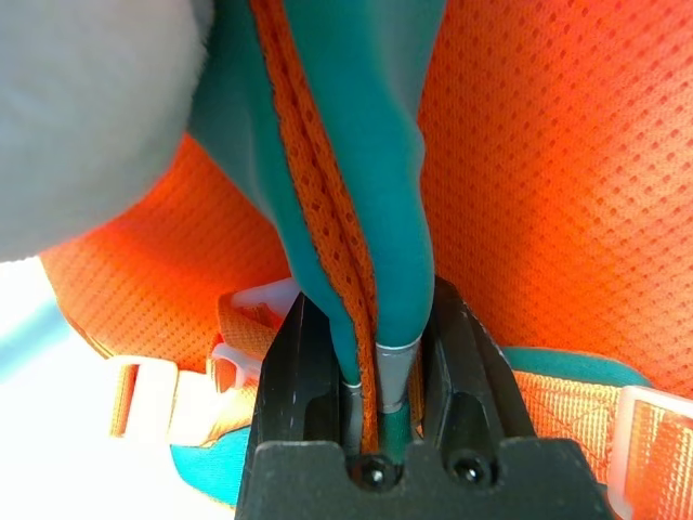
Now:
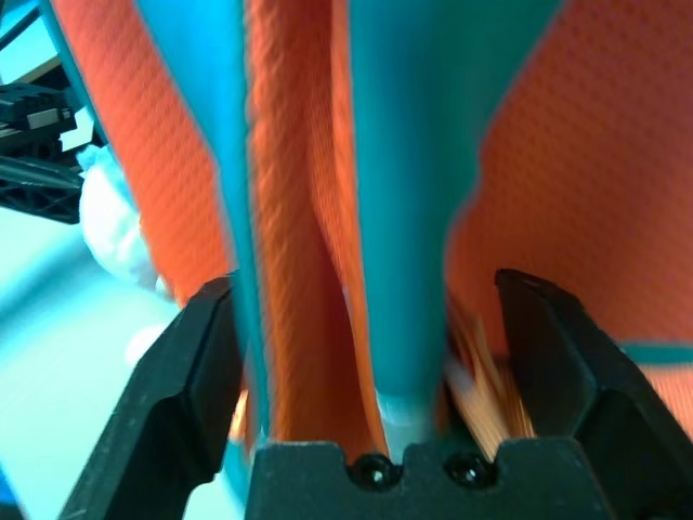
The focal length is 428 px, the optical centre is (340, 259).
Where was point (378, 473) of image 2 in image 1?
on the gripper
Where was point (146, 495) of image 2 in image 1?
on the gripper
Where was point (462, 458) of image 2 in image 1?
on the gripper
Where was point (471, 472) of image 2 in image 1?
on the gripper
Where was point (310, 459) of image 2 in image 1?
on the gripper
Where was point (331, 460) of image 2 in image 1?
on the gripper
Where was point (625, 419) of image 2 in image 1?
on the gripper
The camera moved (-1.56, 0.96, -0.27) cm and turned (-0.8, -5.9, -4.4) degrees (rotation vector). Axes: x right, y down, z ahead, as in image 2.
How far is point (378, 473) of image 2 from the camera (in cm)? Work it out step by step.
Match in image 1: it moves with the camera, so can't triangulate
Depth ≈ 6.1 cm
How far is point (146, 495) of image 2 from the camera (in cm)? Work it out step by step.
Match in image 1: it moves with the camera, so can't triangulate
Depth ≈ 6.6 cm
